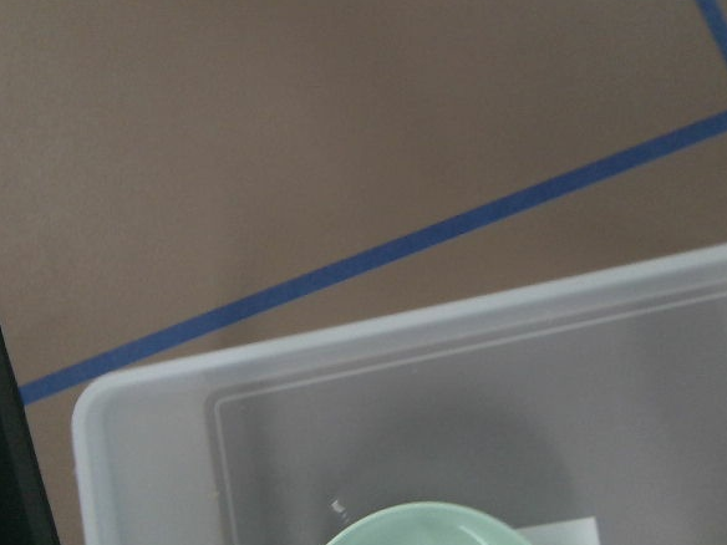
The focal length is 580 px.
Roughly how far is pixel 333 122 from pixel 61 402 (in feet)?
0.64

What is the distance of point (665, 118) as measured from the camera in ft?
0.96

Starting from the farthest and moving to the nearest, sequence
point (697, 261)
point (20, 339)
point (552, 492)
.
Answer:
point (20, 339) → point (552, 492) → point (697, 261)

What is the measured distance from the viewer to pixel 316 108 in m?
0.30

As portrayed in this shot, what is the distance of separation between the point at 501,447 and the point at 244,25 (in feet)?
0.83

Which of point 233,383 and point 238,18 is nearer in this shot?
point 233,383

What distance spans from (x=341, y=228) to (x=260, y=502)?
0.451 feet

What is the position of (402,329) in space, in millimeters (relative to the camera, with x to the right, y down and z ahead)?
(13, 18, 185)

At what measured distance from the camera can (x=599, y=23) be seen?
0.30 meters

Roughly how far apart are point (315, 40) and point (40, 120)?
0.503 feet

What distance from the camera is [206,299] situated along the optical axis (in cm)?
29.0

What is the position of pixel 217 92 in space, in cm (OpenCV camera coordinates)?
(-7.7, -9.5, 30.5)

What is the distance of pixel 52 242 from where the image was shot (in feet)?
0.98

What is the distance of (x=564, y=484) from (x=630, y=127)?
178 mm

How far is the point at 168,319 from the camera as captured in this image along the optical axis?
290mm

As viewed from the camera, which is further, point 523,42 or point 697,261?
point 523,42

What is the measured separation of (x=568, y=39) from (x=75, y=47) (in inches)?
10.38

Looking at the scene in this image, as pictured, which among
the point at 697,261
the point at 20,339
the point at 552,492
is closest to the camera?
the point at 697,261

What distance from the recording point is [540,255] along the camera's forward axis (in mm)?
286

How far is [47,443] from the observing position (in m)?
0.28

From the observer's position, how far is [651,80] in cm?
29.6

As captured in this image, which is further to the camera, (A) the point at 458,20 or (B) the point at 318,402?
(A) the point at 458,20

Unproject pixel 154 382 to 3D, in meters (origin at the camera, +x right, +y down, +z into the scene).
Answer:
(-0.068, 0.036, 0.187)
